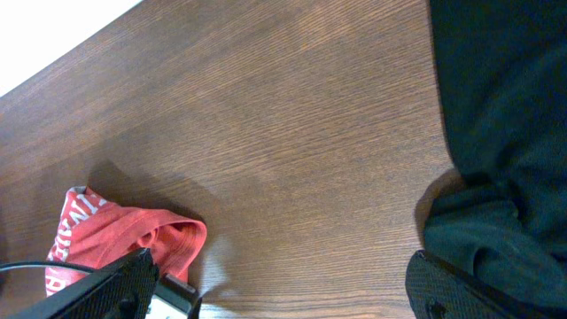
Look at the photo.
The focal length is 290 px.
<question>The black garment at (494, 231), relative to the gripper: left side or right side?
[A] left
[B] right</question>
<answer>[B] right</answer>
<question>Distance the end effector must still advance to draw even with the black garment?
[A] 10.9 cm
[B] 41.1 cm
[C] 17.0 cm
[D] 26.4 cm</question>
<answer>[A] 10.9 cm</answer>
